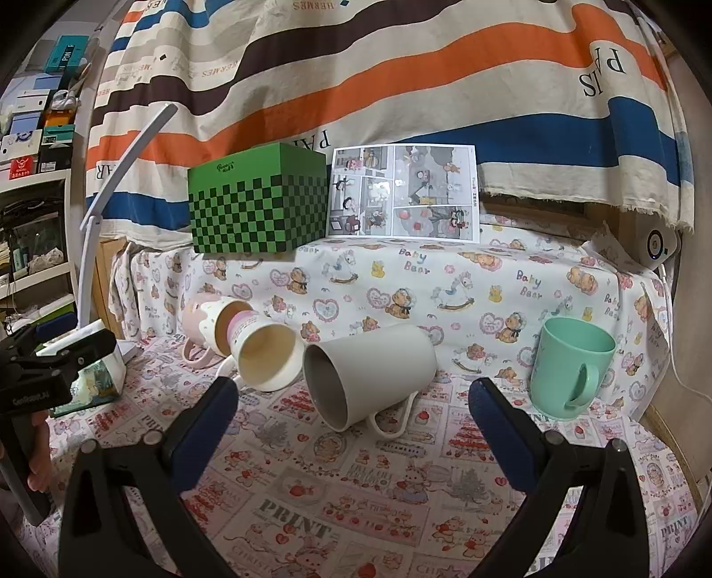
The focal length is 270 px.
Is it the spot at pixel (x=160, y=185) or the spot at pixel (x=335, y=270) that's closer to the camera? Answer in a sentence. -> I'd say the spot at pixel (x=335, y=270).
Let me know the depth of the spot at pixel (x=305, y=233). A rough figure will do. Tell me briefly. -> About 0.35 m.
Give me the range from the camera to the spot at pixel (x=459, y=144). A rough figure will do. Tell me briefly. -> Roughly 0.35 m from the viewpoint.
